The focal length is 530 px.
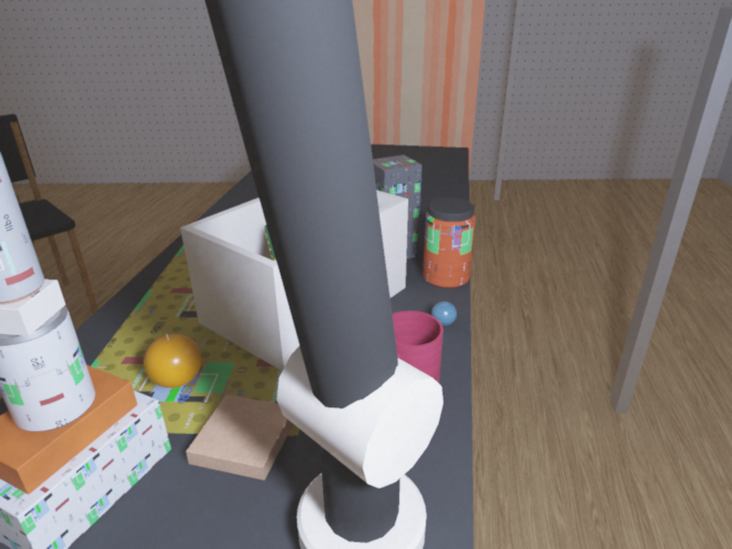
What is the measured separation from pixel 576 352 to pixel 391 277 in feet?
5.124

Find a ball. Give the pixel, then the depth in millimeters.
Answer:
(445, 313), 835 millimeters

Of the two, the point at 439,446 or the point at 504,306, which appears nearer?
the point at 439,446

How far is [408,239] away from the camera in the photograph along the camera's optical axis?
104.2 cm

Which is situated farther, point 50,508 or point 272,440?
point 272,440

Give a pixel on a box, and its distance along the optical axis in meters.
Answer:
(241, 437), 0.626 meters

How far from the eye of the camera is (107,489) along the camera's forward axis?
561 millimetres

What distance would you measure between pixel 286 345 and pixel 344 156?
493 millimetres

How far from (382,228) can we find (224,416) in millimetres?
374

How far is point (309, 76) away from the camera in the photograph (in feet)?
0.868

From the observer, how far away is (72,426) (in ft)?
1.708

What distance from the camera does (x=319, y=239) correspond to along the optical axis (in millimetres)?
318

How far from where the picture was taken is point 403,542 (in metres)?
0.496

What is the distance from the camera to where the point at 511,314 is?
2456 mm

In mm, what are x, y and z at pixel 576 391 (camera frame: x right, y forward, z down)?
(790, 2002, 437)

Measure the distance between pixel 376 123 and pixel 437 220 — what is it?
0.938 m

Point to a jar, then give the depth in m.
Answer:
(448, 242), 0.912 m

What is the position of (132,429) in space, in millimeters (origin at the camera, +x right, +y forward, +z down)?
(-251, 575, 167)

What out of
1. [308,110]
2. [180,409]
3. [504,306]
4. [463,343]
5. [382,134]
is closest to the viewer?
[308,110]

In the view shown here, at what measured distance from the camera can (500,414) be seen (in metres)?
1.897
